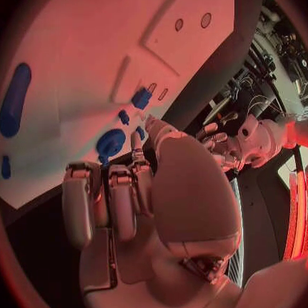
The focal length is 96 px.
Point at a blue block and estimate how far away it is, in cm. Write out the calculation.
Position in the image: (141, 98)
Opposite edges: (136, 106), (147, 89)
Apparent size = √((147 − 136)² + (106 − 89)²) = 20 px
Physical size ≈ 2.6 cm
Depth = focal length × physical size / apparent size = 96 × 2.6 / 20 = 12.5 cm
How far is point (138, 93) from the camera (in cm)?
12.5
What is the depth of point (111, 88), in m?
0.097
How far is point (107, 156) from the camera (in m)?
0.178
